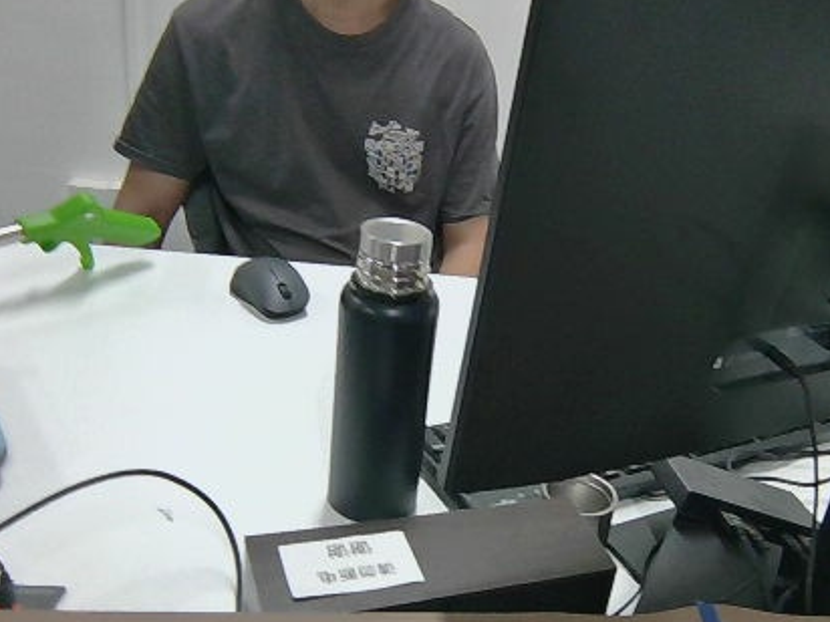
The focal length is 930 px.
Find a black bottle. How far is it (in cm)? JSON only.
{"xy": [387, 300], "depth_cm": 63.2}
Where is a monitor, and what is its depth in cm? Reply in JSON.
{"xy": [744, 91], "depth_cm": 46.8}
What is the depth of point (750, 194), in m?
0.51
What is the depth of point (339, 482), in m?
0.70
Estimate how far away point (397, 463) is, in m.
0.69
